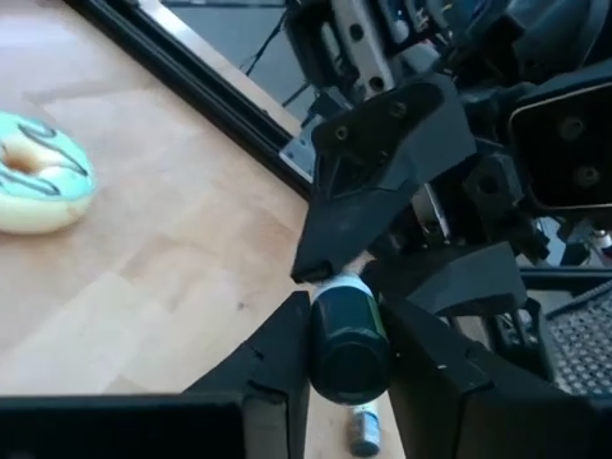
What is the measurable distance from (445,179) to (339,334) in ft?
0.348

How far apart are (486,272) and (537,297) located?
32.3 centimetres

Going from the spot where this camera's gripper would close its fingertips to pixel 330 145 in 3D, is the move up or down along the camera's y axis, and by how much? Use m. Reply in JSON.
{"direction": "up", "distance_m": 0.053}

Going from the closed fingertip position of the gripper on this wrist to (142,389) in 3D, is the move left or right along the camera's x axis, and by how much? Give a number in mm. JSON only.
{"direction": "left", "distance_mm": 95}

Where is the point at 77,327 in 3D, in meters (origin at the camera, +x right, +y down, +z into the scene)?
(-0.120, 0.051, 0.215)

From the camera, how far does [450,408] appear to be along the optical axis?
0.207 ft

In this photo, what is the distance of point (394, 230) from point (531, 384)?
0.403 ft

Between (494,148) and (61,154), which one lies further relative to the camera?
(61,154)

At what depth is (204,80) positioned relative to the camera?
463 mm

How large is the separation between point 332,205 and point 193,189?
0.803ft

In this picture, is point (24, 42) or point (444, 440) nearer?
point (444, 440)

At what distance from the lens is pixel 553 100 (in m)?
0.143

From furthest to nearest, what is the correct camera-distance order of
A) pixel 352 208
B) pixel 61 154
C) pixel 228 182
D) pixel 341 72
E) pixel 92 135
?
1. pixel 228 182
2. pixel 92 135
3. pixel 61 154
4. pixel 341 72
5. pixel 352 208

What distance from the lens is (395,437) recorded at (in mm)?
301

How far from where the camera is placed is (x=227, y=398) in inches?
1.42

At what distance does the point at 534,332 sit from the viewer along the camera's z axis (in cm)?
17.8

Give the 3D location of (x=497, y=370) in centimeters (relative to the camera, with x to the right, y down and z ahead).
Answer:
(3.1, 2.2, 6.5)

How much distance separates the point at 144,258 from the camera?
10.69 inches

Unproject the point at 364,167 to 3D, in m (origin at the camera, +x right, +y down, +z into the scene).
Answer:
(0.021, -0.023, 0.154)

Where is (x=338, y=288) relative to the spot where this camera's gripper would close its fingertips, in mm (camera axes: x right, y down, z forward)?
(-2, -5, -6)

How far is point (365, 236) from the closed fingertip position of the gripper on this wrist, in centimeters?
2.1

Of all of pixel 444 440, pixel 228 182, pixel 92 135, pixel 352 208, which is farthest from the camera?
pixel 228 182

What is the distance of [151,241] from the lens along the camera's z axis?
28.4 cm

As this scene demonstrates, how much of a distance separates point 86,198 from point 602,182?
10.01 inches

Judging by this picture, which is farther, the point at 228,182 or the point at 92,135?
the point at 228,182

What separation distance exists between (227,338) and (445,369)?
0.728 feet

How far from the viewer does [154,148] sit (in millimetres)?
353
